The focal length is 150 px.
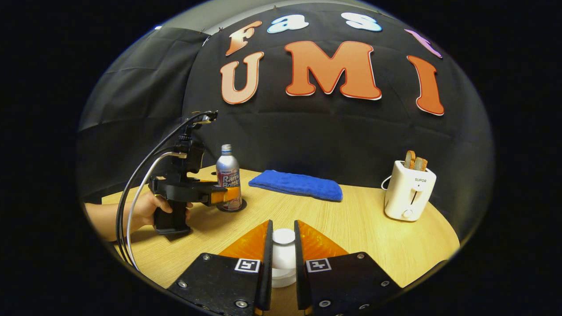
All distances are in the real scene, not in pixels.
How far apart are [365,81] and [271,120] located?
1.409 feet

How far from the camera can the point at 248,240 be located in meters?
0.100

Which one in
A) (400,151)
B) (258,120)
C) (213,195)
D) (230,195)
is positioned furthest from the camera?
(258,120)

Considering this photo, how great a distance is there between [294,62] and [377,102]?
1.215 ft

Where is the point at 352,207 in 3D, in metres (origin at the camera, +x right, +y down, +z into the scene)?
(0.227, 0.175, 0.378)

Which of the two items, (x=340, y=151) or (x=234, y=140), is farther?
(x=234, y=140)

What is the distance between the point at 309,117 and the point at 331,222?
41.9 centimetres

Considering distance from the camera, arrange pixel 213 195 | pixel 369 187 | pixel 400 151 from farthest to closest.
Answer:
pixel 369 187
pixel 400 151
pixel 213 195

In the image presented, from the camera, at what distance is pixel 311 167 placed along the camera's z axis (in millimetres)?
586

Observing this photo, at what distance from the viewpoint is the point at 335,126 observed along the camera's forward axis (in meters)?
0.485

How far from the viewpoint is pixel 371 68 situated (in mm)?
326

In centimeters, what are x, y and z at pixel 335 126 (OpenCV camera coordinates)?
(20.1, -13.2, 48.6)

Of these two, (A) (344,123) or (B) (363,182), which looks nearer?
(A) (344,123)

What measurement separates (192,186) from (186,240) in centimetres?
15.2

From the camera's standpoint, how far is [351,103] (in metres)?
0.427

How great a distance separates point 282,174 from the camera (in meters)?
0.625

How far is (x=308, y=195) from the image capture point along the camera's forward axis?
471mm

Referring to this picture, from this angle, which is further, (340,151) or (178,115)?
(178,115)

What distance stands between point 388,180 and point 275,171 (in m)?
0.518

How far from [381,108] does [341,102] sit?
0.152 metres

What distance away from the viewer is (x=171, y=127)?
29.25 inches

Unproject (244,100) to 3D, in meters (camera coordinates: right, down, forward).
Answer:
(-0.177, -0.317, 0.619)

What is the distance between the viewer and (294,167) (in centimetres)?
62.1
